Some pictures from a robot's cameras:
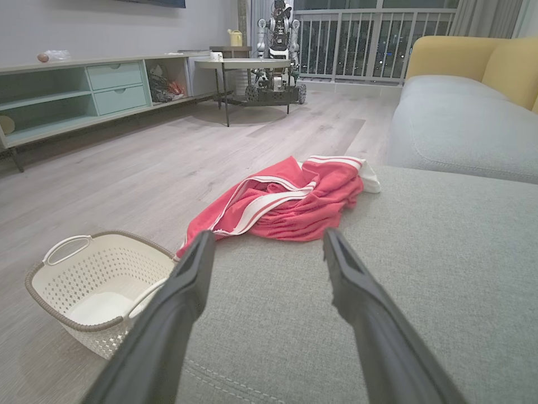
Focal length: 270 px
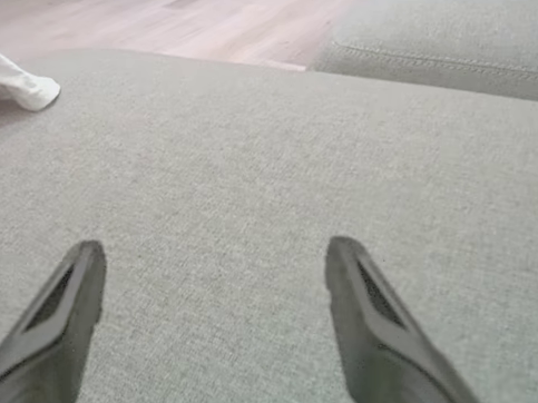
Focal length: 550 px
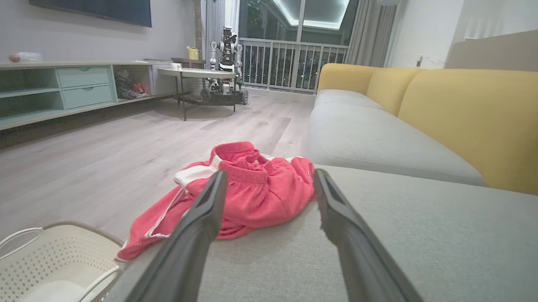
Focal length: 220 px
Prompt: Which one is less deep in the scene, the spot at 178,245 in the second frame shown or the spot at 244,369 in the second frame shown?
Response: the spot at 244,369 in the second frame shown

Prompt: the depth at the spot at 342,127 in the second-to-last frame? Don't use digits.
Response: thirty-six centimetres

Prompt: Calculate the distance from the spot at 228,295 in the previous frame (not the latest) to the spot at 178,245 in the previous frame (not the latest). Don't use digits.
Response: four centimetres

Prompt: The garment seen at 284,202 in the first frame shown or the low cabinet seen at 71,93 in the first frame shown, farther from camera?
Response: the low cabinet

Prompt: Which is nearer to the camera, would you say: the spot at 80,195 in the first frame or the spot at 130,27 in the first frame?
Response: the spot at 80,195 in the first frame

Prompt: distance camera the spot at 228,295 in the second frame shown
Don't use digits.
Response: twenty-four centimetres

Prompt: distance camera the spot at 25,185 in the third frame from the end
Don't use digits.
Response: one hundred thirty-two centimetres

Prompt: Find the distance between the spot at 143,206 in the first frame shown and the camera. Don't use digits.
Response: one hundred fourteen centimetres

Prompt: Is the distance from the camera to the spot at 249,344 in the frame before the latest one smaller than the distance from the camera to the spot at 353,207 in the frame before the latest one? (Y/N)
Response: Y

